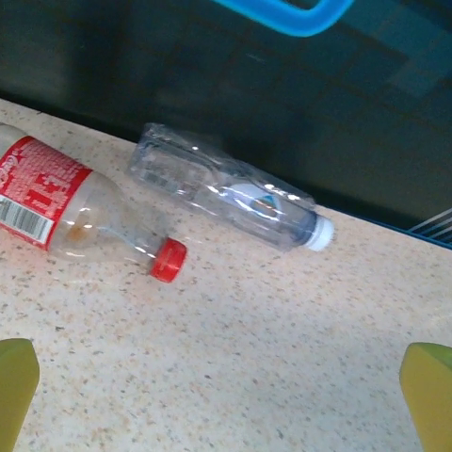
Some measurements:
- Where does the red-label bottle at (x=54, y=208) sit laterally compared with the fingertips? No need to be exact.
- It's 4 in left.
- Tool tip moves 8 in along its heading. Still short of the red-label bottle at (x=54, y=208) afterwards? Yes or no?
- no
